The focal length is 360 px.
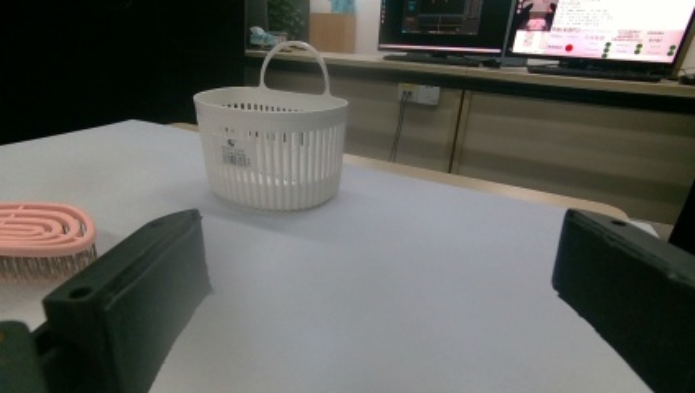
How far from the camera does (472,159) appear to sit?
1.501 meters

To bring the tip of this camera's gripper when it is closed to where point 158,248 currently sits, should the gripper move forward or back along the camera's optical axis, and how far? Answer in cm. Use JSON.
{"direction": "back", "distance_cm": 4.2}

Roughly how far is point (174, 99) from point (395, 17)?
3.835 ft

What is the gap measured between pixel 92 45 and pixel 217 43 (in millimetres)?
427

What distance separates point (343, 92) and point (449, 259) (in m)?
1.402

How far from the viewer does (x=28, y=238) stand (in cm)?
23.5

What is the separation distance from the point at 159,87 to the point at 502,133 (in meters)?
1.237

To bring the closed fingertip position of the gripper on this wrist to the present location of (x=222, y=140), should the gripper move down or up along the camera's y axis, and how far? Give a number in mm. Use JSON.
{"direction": "up", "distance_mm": 62}

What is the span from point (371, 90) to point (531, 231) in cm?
128.4

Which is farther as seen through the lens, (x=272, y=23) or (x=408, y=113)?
(x=272, y=23)

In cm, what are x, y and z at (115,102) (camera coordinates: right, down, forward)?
(-62.7, -25.9, 96.1)

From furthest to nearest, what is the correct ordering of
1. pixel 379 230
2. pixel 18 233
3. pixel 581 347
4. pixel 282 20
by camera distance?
1. pixel 282 20
2. pixel 379 230
3. pixel 18 233
4. pixel 581 347

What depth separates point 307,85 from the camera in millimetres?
1651

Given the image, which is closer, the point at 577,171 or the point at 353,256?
the point at 353,256

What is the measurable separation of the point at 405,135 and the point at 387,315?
4.524ft

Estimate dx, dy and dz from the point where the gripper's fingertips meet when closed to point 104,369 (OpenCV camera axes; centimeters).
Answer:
(-4.7, 1.9, -5.6)

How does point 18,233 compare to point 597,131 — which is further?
point 597,131

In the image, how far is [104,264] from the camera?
6.3 cm

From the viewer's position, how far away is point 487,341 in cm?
21.6

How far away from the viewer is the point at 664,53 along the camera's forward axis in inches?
52.60

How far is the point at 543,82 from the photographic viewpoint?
48.06 inches

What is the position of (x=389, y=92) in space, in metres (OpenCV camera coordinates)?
(0.182, -0.443, 1.501)

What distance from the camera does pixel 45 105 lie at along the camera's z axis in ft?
2.684

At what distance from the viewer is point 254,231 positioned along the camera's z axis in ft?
1.055

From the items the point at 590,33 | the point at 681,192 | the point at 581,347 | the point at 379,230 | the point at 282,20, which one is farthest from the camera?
the point at 282,20

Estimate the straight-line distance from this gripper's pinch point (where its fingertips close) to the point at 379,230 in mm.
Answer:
224

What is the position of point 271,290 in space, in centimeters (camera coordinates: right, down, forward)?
(-5.3, 6.6, 25.1)
